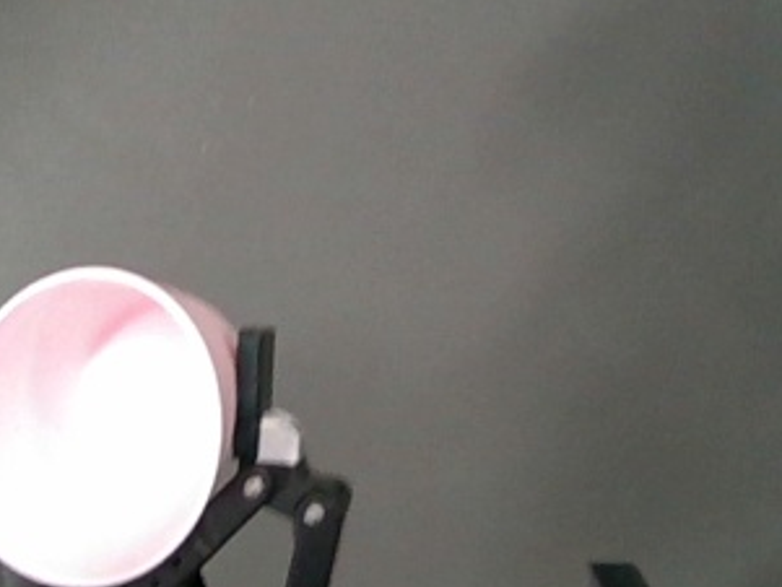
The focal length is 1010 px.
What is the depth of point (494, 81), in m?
0.590
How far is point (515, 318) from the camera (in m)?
0.628
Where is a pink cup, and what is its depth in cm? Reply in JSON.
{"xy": [97, 390], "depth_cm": 29.8}
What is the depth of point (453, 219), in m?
0.616
